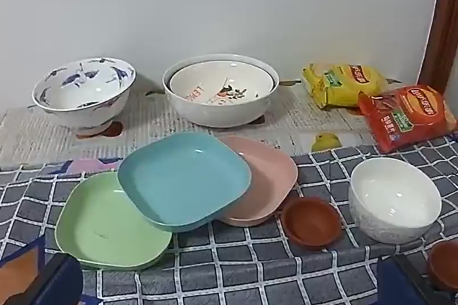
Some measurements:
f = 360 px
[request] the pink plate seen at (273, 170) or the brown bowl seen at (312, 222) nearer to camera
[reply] The brown bowl, it seems.
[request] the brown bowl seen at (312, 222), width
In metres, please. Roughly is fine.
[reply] Close to 0.07m.
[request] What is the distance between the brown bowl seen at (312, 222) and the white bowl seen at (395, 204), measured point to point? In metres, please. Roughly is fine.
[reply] They're about 0.12m apart.
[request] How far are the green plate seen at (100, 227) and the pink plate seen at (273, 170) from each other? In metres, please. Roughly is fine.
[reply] That's roughly 0.24m.
